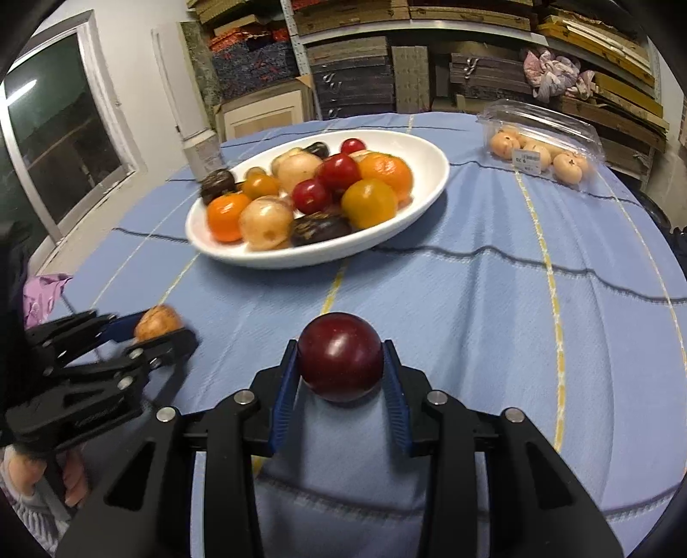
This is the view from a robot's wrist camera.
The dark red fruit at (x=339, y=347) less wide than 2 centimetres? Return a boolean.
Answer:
false
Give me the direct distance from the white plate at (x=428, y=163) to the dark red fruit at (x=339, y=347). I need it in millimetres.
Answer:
The distance from the white plate at (x=428, y=163) to the dark red fruit at (x=339, y=347) is 207 millimetres.
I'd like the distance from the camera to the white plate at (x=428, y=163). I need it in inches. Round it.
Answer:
The white plate at (x=428, y=163) lies at roughly 9 inches from the camera.
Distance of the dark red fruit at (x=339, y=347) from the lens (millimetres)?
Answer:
Along the camera's viewing axis, the dark red fruit at (x=339, y=347) is 101 millimetres out.
